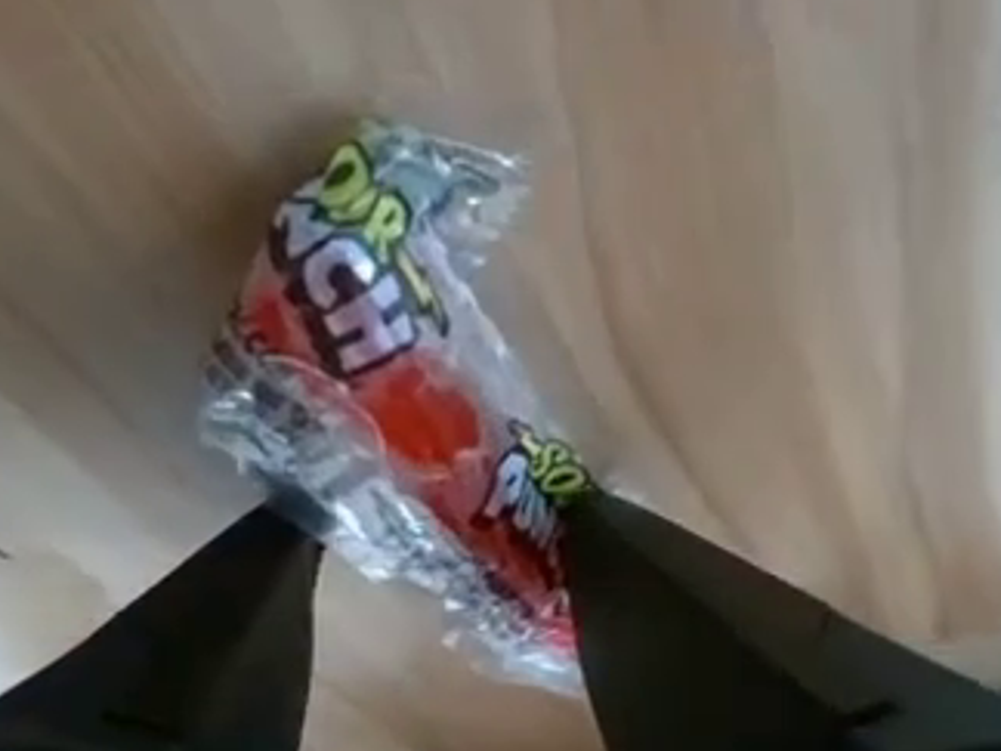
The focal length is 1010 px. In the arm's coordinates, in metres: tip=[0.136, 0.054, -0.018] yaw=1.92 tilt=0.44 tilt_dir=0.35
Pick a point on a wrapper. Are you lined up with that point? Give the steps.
Wrapper: pixel (477, 567)
Spot straight below the gripper: (453, 525)
Offset right in the image ≈ 0.001 m
Offset up in the image ≈ 0.007 m, ignoring height (the point only appears below the landing spot because of the viewpoint)
Image right, in the arm's axes = (cos(yaw), sin(yaw)) = (cos(1.92), sin(1.92)) = (-0.342, 0.940)
Image up, in the arm's axes = (-sin(yaw), cos(yaw)) = (-0.940, -0.342)
Move = offset right * image right + offset up * image up = 0.001 * (-0.342, 0.940) + 0.007 * (-0.940, -0.342) = (-0.007, -0.001) m
Target = tip + move = (0.136, 0.054) + (-0.007, -0.001) = (0.129, 0.053) m
Length of the move = sqrt((-0.007)^2 + (-0.001)^2) = 0.007 m
Lined up (within 0.02 m)? 0.007 < 0.02, so yes
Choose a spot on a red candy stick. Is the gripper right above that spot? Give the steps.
Red candy stick: pixel (400, 400)
Spot straight below the gripper: (453, 525)
Offset right in the image ≈ -0.006 m
Offset up in the image ≈ 0.030 m
Image right, in the arm's axes = (cos(yaw), sin(yaw)) = (cos(1.92), sin(1.92)) = (-0.342, 0.940)
Image up, in the arm's axes = (-sin(yaw), cos(yaw)) = (-0.940, -0.342)
Move = offset right * image right + offset up * image up = -0.006 * (-0.342, 0.940) + 0.030 * (-0.940, -0.342) = (-0.026, -0.016) m
Target = tip + move = (0.136, 0.054) + (-0.026, -0.016) = (0.110, 0.038) m
Length of the move = sqrt((-0.026)^2 + (-0.016)^2) = 0.031 m
Lined up (within 0.02 m)? 0.031 >= 0.02, so no
